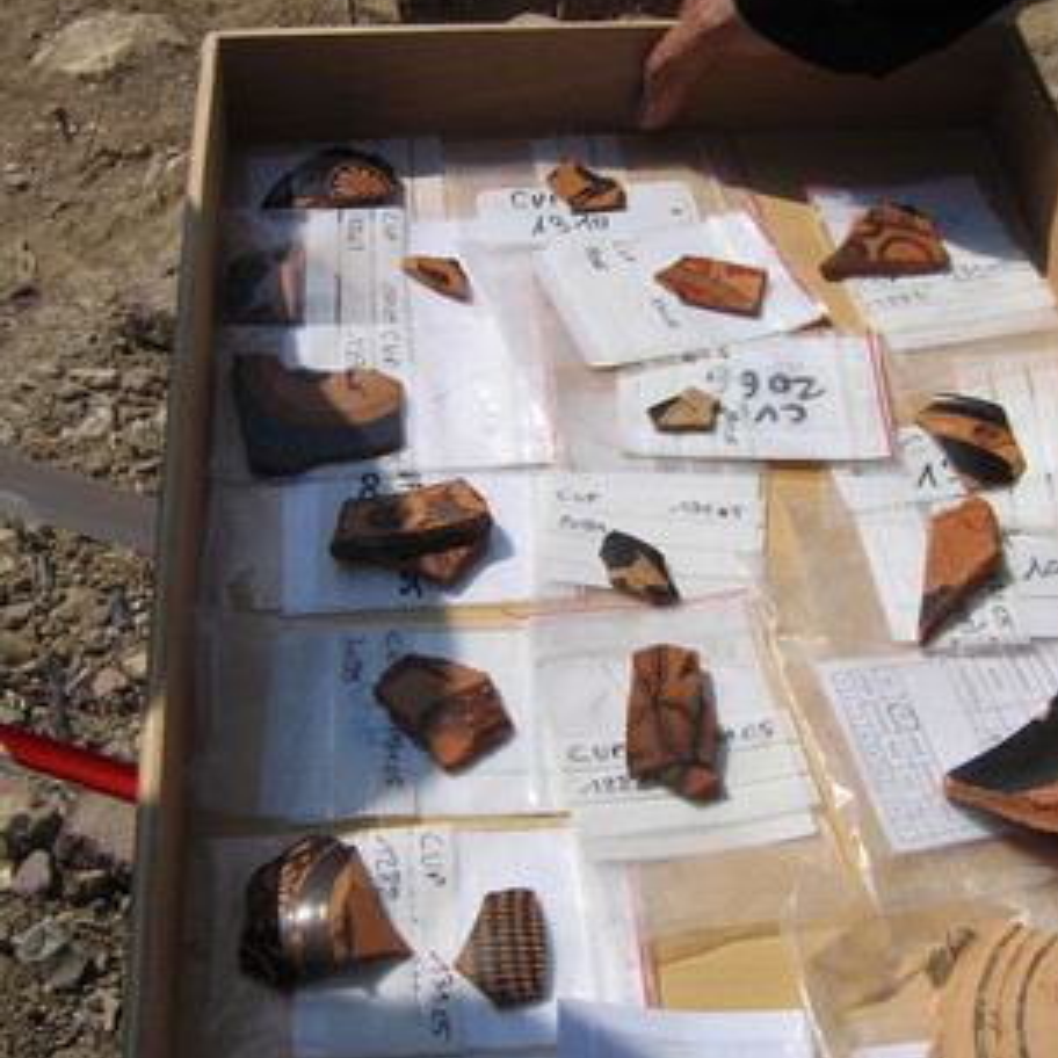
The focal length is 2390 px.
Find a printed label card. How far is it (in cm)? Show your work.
Position in the image: (436, 941)
Edge pixels: (227, 972), (631, 917)
Size in the image = sqrt((631 - 227)^2 + (972 - 917)^2) = 408 px
Real size: about 15.8 cm
Distance from the camera = focal length * real size / size in the image = 2390 * 15.8 / 408 = 92.6 cm
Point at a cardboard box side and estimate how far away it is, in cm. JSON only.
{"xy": [161, 774], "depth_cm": 90.6}
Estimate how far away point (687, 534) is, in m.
1.071
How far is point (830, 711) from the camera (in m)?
1.006
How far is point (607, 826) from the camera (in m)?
0.961
